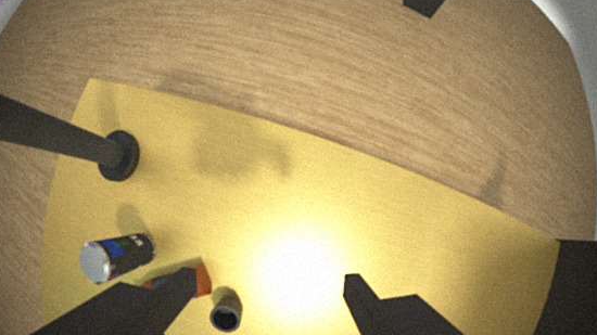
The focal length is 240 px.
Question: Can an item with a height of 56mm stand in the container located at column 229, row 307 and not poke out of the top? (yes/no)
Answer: no

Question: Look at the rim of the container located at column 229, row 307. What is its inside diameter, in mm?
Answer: 36mm

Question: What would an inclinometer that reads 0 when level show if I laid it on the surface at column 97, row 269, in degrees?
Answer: 0°

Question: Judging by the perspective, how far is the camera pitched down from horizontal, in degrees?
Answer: 79°

